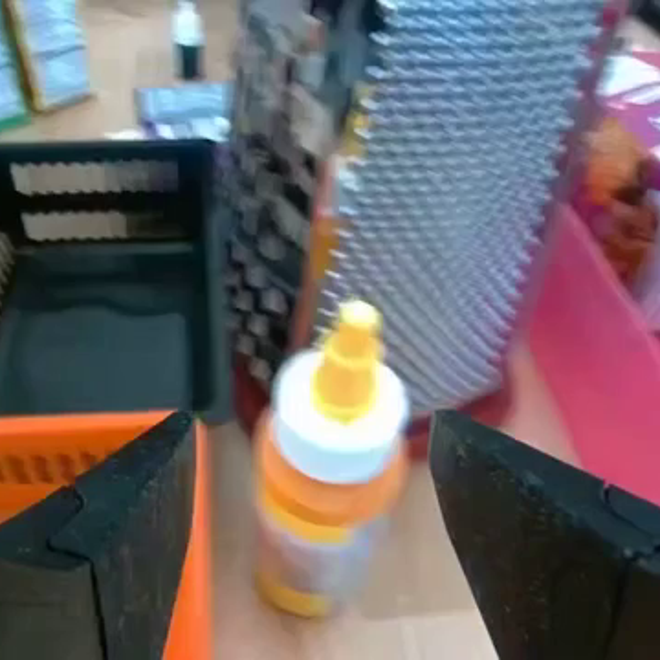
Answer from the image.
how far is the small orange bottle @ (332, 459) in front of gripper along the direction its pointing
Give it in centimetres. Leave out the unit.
1.3

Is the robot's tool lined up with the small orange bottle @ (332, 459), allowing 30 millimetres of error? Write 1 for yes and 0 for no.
1

